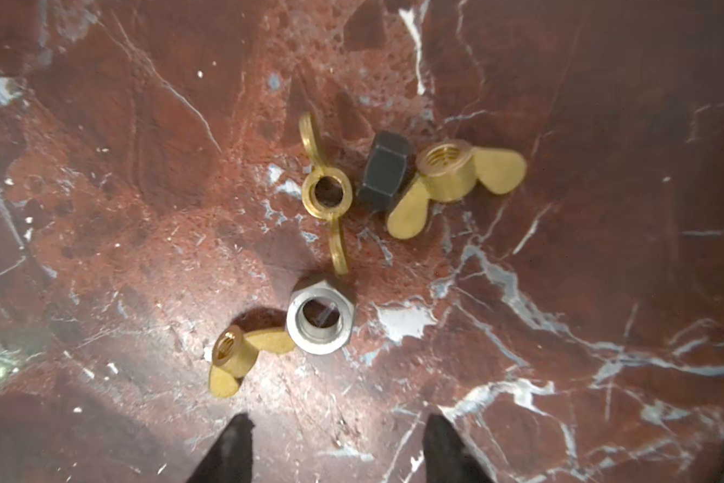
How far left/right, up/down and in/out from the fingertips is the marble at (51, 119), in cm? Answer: Left by 11.0 cm, up by 5.7 cm and forward by 7.7 cm
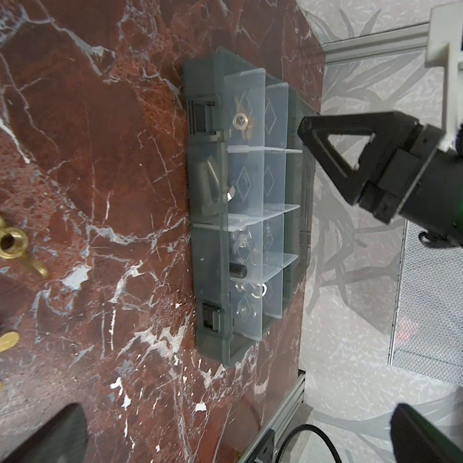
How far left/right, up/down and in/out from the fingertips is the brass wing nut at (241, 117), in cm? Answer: Right by 0.1 cm, up by 6.1 cm and forward by 28.8 cm
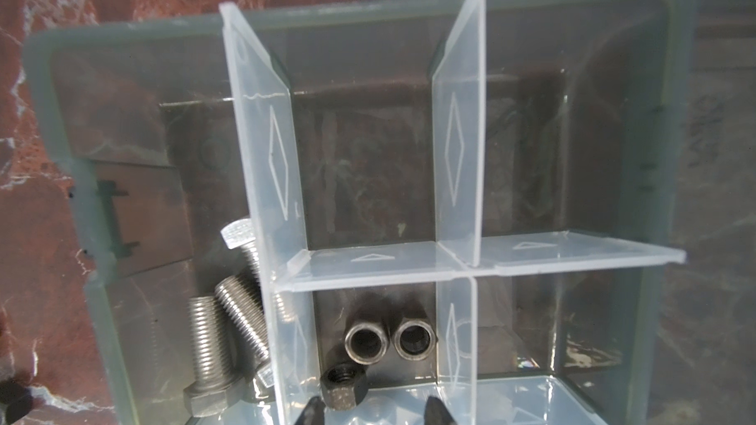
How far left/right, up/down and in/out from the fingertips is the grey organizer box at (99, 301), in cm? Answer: Left by 9.6 cm, up by 3.0 cm and forward by 1.5 cm
